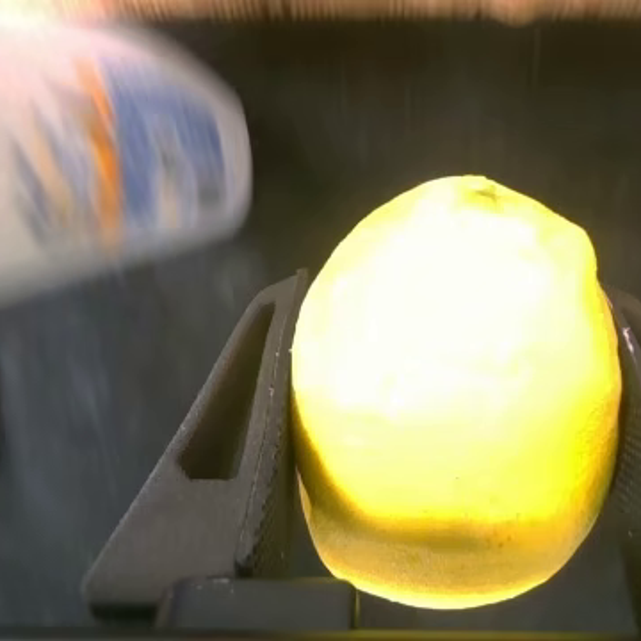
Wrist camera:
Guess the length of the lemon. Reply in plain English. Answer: 72 millimeters, roughly.
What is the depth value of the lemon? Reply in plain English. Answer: About 80 millimeters from the camera.
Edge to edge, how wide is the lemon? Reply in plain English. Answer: It's about 51 millimeters across.
